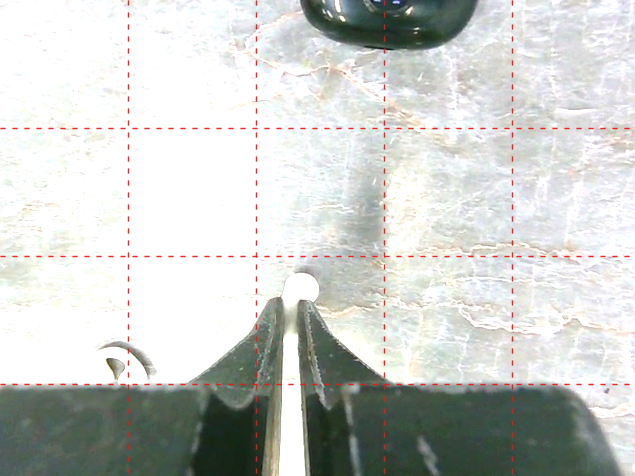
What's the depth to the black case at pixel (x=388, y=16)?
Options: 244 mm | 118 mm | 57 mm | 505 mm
118 mm
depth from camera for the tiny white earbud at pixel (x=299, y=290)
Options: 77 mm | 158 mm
158 mm
